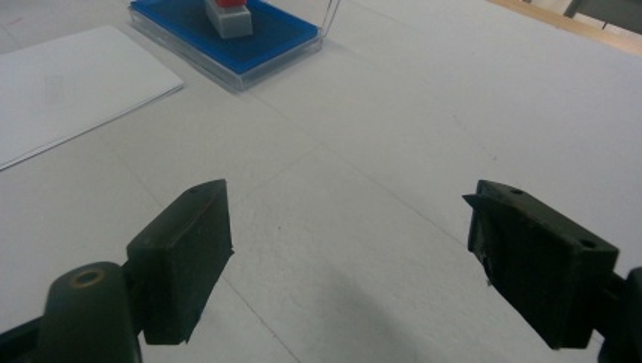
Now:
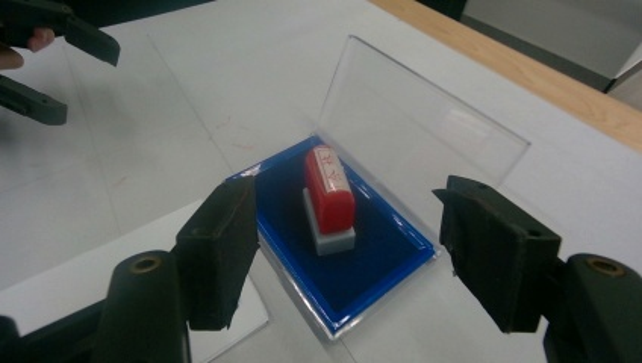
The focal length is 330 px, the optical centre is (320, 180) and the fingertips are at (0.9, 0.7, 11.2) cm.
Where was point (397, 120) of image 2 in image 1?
out of view
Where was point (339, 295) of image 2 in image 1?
[243, 56]
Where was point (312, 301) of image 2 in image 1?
[220, 61]
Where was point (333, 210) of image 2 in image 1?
out of view
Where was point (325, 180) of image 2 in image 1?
out of view
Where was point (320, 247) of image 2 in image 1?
[221, 25]
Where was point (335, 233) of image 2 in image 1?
[232, 9]
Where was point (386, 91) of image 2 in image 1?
out of view
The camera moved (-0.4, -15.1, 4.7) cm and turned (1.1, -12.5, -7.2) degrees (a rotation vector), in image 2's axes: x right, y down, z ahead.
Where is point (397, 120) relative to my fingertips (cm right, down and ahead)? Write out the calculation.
Match in image 1: out of view, so can't triangulate
Depth by eye: about 22.7 cm
Right of the camera = (x - centre x) * depth / focal length = (397 - 320) * 22.7 / 330 = 5.3 cm
Down from the camera = (y - centre y) * depth / focal length = (120 - 180) * 22.7 / 330 = -4.1 cm
From the fingertips = (right, down, depth) - fingertips = (5.3, -4.1, 22.7) - (0.9, 0.7, 11.2) = (4.4, -4.8, 11.5) cm
Is that point where the fingertips would close? no
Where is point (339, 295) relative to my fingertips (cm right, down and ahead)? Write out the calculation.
Match in image 1: (243, 56)
Lens distortion: small
Without the rotation = (243, 56) rotated by (-1.1, 12.5, 7.2) degrees = (332, 62)
Disparity in y = 62 - 295 = -233 px
Pixels from centre = 62 - 180 = -118 px
Depth = (focal length * move down - pixels from centre * move ahead) / disparity = (330 * (-15.1) - (-118) * 4.7) / (-233) = (-4983 - (-554.6)) / (-233) = -4428.4 / (-233) = 19.0 cm
Right of the camera = (x - centre x) * depth / focal length = (339 - 320) * 19.0 / 330 = 1.1 cm
Down from the camera = (y - centre y) * depth / focal length = (295 - 180) * 19.0 / 330 = 6.6 cm
From the fingertips = (right, down, depth) - fingertips = (1.1, 6.6, 19.0) - (0.9, 0.7, 11.2) = (0.2, 5.9, 7.8) cm
Is that point where the fingertips would close? no
